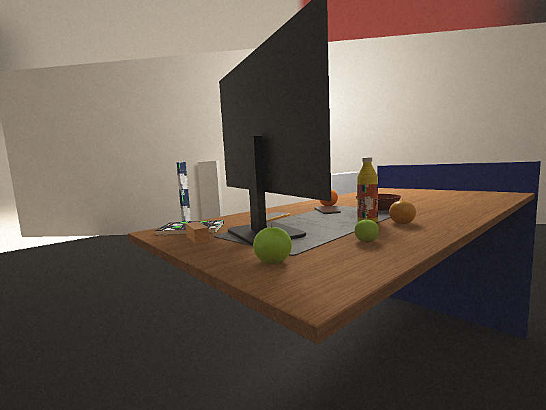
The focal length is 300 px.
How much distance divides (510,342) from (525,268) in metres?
0.391

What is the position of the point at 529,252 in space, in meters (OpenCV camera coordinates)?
(1.295, 0.239, 1.487)

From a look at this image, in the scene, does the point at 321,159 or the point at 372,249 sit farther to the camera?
the point at 372,249

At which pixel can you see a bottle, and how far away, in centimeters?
(367, 192), 93.6 centimeters

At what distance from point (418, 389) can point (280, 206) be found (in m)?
0.978

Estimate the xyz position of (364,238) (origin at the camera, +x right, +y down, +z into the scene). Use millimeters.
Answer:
(226, 83, 726)

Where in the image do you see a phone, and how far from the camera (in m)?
(327, 210), 1.182 m

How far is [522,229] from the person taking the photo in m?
1.498

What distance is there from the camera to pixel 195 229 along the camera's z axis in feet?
2.641

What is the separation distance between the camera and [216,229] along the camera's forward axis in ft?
3.086

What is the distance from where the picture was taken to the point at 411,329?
1.684 metres

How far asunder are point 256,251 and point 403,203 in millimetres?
537

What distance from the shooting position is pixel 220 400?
1247 millimetres

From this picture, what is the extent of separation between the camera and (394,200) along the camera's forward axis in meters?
1.122

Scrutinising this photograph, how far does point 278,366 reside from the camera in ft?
4.706

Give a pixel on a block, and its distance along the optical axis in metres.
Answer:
(197, 232), 0.809 metres

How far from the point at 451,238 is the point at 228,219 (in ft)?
2.460

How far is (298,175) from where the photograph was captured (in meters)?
0.670

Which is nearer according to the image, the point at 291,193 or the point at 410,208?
the point at 291,193

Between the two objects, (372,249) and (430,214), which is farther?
(430,214)
